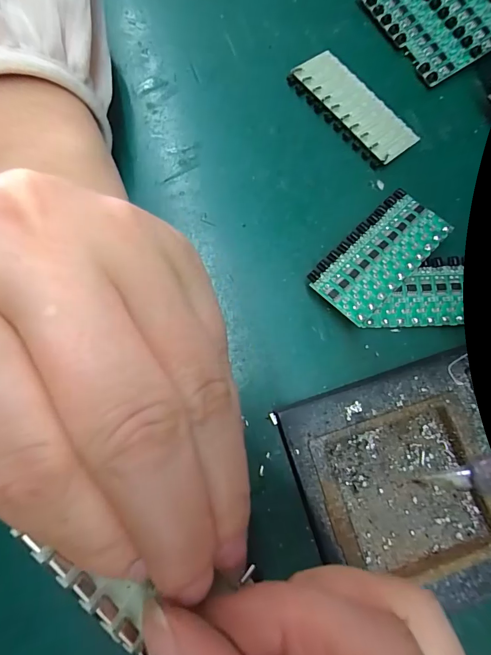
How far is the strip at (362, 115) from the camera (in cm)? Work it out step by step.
Edges: (302, 62), (401, 155)
True size: about 8.0 cm
Size in pixels = sqrt((401 - 302)^2 + (155 - 62)^2) = 136 px
Focal length: about 360 px
Distance = focal length * true size / size in pixels = 360 * 8.0 / 136 = 21.2 cm
